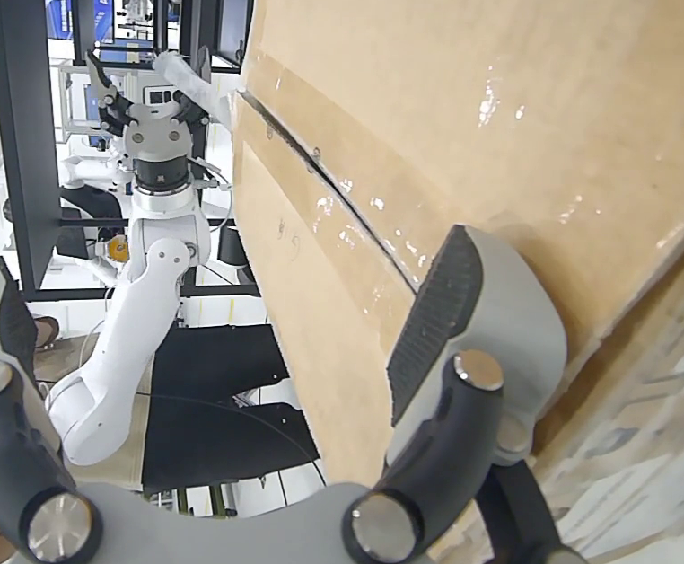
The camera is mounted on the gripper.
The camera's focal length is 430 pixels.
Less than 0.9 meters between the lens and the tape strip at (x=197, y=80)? yes
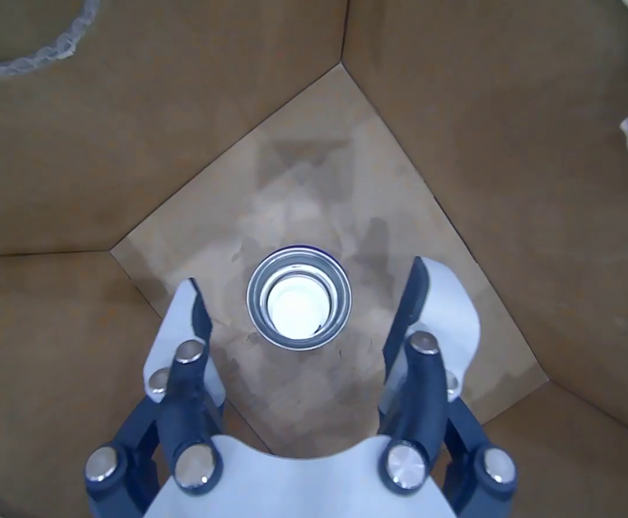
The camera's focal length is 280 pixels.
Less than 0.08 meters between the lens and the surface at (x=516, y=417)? no
